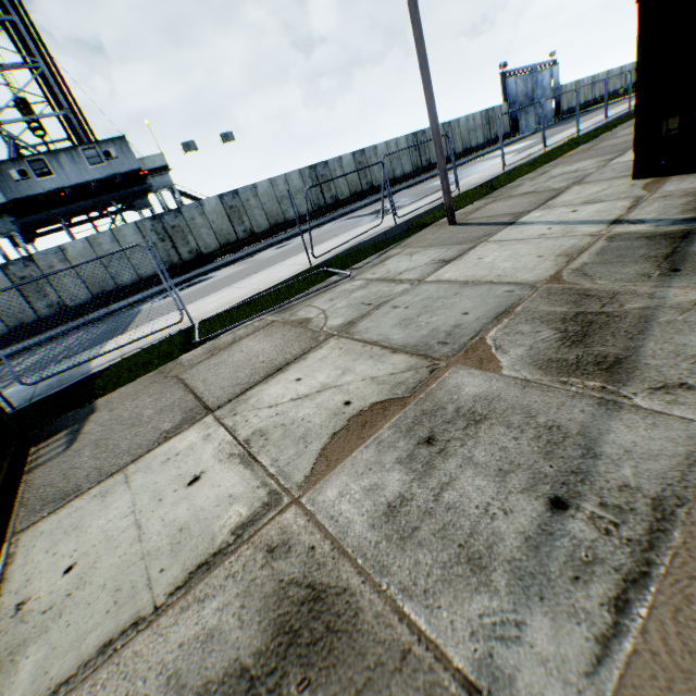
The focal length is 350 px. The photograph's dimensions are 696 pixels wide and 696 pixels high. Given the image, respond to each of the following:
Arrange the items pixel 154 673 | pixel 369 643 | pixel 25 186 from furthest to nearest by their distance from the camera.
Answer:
1. pixel 25 186
2. pixel 154 673
3. pixel 369 643

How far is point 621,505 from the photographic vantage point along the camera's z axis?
186cm

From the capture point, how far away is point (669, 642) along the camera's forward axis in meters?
1.37

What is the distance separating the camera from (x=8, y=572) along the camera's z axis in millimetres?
2910

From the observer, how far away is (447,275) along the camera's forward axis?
5891 mm

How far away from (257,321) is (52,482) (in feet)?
13.3

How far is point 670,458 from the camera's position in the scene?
2.00 meters

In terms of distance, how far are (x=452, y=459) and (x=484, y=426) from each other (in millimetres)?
393

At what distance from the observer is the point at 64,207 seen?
20594 mm

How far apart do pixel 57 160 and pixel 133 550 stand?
977 inches

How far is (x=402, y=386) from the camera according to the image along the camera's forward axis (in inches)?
136

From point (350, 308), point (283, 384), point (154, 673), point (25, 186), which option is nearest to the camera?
point (154, 673)

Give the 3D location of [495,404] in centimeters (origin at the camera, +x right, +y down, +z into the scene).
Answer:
(120, 46, 284)

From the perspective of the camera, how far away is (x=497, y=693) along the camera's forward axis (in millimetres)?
1395

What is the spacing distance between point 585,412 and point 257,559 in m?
2.47

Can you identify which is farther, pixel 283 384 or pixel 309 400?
pixel 283 384

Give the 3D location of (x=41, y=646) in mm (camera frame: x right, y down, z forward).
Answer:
(-1947, 1898, 2213)

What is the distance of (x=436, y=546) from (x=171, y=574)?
5.93 feet

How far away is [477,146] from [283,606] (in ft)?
135

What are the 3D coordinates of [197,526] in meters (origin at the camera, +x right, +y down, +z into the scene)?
(-1.16, 1.38, 2.69)

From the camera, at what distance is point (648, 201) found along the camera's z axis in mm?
5949

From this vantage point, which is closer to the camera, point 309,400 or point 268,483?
point 268,483

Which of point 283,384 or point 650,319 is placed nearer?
point 650,319
